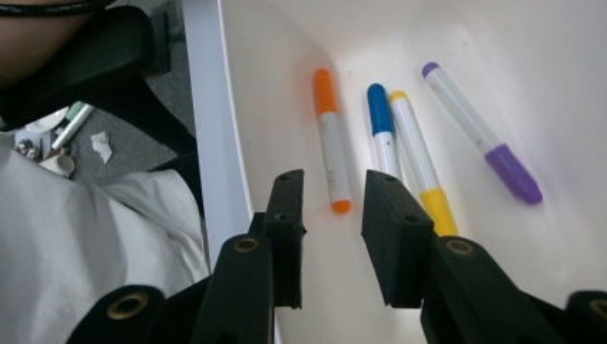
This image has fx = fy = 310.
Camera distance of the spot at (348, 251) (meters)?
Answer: 0.245
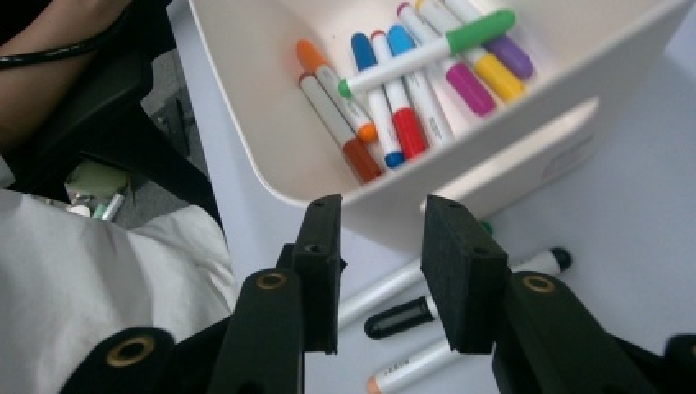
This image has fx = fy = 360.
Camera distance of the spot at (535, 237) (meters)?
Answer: 0.230
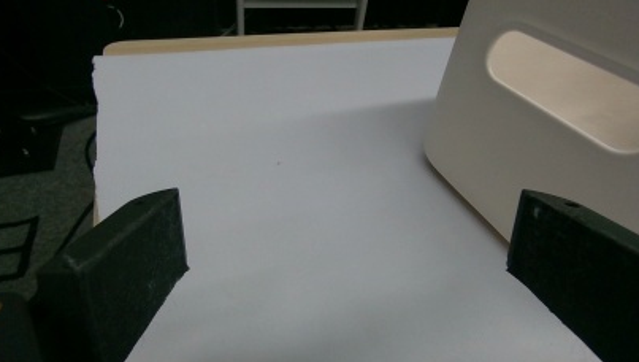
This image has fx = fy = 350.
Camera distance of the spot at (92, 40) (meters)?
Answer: 1.379
